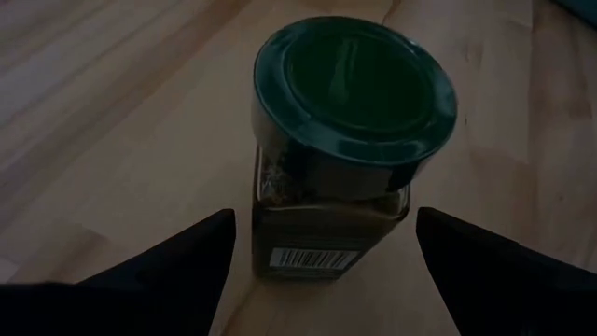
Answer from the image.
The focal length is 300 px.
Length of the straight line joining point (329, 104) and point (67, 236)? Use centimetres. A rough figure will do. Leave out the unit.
15
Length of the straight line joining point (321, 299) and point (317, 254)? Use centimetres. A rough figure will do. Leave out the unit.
5
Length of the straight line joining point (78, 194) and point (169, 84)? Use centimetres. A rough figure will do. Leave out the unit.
9
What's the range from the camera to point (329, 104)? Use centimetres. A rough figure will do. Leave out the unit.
6
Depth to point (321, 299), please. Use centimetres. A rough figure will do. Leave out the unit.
14
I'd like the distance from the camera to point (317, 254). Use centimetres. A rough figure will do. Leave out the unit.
11
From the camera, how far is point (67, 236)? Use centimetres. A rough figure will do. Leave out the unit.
14
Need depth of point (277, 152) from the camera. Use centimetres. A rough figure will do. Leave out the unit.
6
